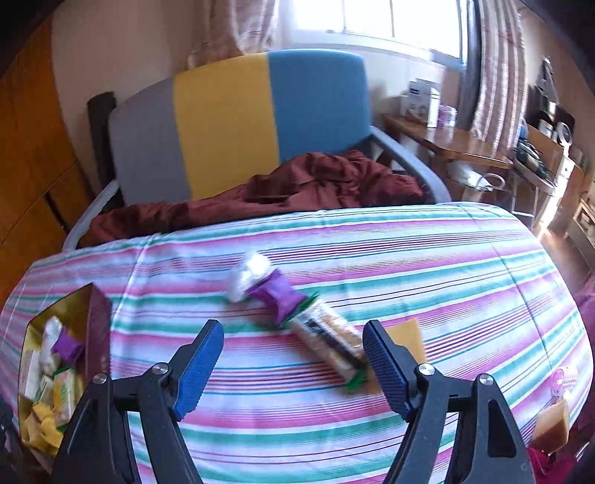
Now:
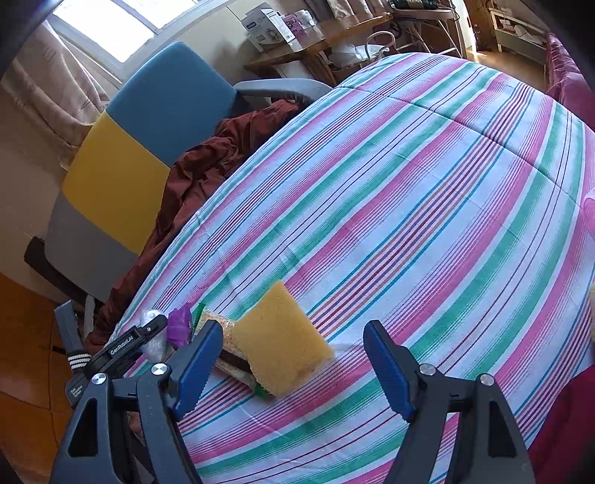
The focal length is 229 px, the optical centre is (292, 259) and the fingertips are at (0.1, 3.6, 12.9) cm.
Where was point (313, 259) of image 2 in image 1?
[415, 315]
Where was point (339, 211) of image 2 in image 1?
[441, 297]
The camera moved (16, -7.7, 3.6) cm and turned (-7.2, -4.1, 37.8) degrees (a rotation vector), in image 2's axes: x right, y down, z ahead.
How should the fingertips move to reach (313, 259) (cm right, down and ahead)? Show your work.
In image 1: (415, 315)
Lens distortion: too large to triangulate
Depth by eye: about 21.0 cm
Right of the camera = (x - centre x) * depth / focal length = (313 - 292) * 21.0 / 229 = 1.9 cm
Down from the camera = (y - centre y) * depth / focal length = (259 - 259) * 21.0 / 229 = 0.0 cm
Offset = (right, down, depth) - fingertips = (1.9, 0.0, 21.0) - (0.1, 3.6, 12.9) = (1.8, -3.6, 8.1) cm
Between the fingers? no
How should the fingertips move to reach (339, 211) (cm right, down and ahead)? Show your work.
In image 1: (441, 297)
Lens distortion: too large to triangulate
Depth by eye: about 21.5 cm
Right of the camera: about 4.5 cm
Down from the camera: about -4.7 cm
Offset = (right, down, depth) - fingertips = (4.5, -4.7, 21.5) - (0.1, 3.6, 12.9) = (4.4, -8.3, 8.6) cm
Between the fingers? no
